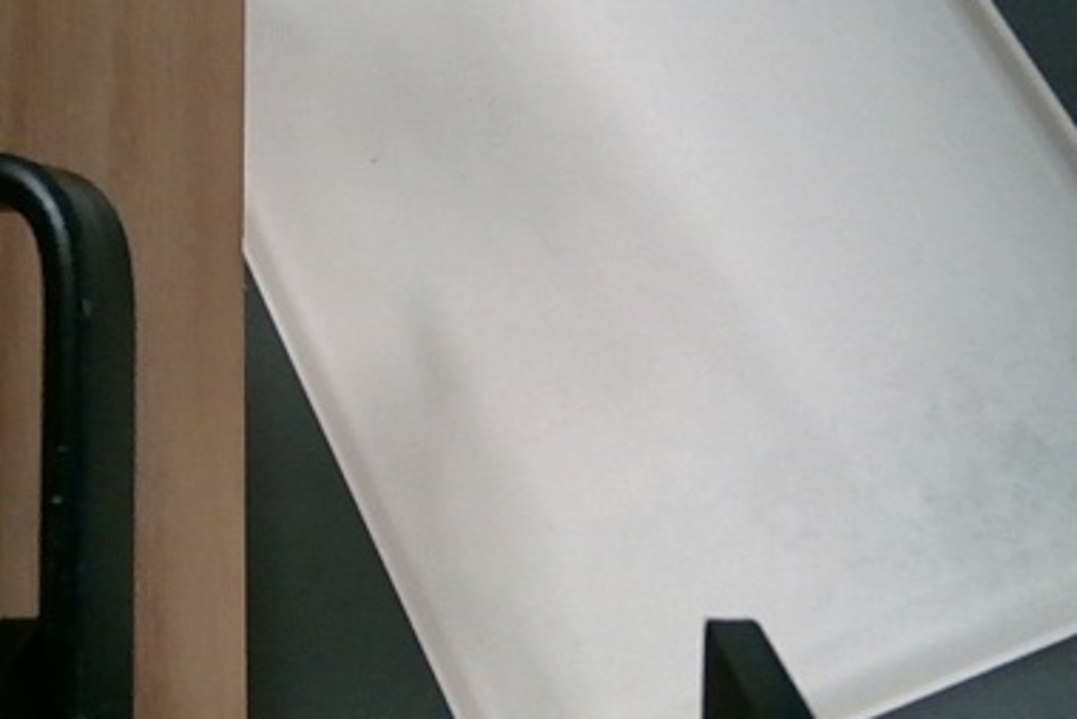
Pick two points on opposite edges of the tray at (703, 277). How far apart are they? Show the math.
Physical span: about 27.3 cm
Edges: (342, 464), (1004, 23)
Span in pixels = sqrt((1004 - 342)^2 + (464 - 23)^2) = 795 px
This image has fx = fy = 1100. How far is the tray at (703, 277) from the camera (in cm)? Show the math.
Distance = focal length * physical span / span in pixels = 1100 * 27.3 / 795 = 37.8 cm
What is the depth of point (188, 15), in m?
0.240
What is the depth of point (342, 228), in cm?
42.4
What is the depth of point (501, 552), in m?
0.393
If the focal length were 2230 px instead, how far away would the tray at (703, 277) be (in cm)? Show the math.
Distance = focal length * physical span / span in pixels = 2230 * 27.3 / 795 = 76.6 cm
